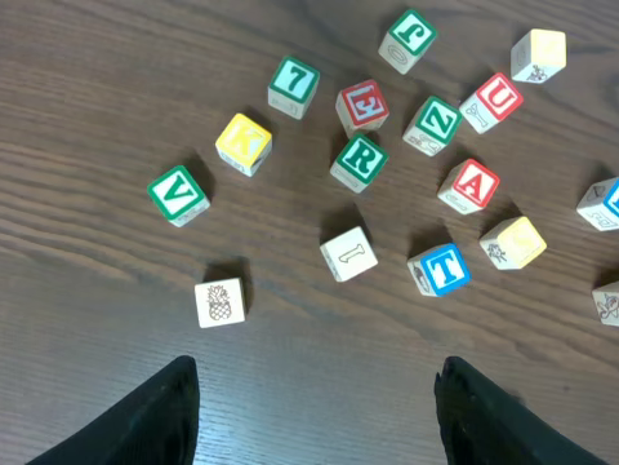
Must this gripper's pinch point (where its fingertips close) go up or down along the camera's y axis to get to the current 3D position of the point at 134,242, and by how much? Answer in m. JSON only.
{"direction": "up", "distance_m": 0.027}

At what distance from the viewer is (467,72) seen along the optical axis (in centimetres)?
35.6

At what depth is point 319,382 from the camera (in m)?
0.315

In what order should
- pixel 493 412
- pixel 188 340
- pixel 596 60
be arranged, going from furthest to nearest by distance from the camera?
pixel 596 60 > pixel 188 340 > pixel 493 412

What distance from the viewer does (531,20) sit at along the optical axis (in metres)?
0.368

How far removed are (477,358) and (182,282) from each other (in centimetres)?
23.7

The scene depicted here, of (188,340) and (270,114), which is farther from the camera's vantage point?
(270,114)

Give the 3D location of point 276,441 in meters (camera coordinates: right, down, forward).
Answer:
(-0.024, 0.154, 0.308)

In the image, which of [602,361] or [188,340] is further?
[602,361]

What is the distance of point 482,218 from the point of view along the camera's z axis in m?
0.343

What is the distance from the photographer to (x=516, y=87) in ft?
1.179

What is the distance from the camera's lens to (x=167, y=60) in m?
0.333

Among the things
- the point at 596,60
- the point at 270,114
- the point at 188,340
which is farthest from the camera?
the point at 596,60

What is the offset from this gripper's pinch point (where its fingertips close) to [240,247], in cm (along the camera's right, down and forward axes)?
(-5.3, -2.3, 22.6)

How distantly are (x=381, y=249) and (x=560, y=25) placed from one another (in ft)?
0.870

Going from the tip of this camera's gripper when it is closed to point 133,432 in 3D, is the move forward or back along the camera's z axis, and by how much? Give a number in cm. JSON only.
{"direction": "back", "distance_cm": 3.1}

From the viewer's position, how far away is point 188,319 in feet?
1.022

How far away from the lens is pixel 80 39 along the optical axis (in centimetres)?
32.8

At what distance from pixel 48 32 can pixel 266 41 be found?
16.9 cm

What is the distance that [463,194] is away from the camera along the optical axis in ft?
1.023

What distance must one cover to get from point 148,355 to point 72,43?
0.814 ft

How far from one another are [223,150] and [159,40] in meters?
0.117

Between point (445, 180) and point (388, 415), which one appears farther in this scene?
point (445, 180)

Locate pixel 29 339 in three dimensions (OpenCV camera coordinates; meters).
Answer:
(-0.201, 0.076, 0.299)

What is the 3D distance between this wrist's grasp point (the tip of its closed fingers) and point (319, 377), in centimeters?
23.3

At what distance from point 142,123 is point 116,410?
0.296 m

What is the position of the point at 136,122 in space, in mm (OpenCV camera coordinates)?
(-134, -85, 325)
